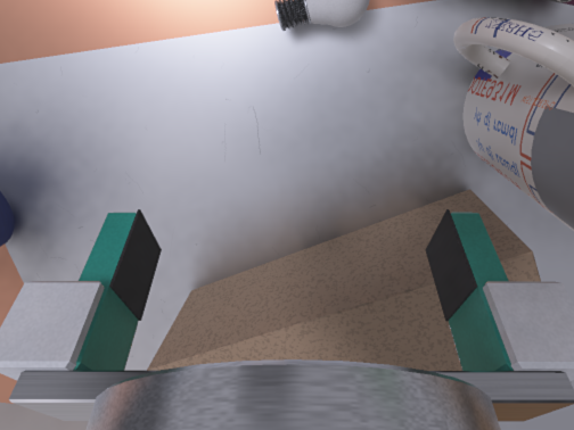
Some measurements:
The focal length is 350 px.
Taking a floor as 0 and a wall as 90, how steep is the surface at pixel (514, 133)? 89 degrees.
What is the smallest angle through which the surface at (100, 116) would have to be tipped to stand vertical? 90 degrees.
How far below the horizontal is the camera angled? 63 degrees.
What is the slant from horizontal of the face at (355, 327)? 0 degrees.
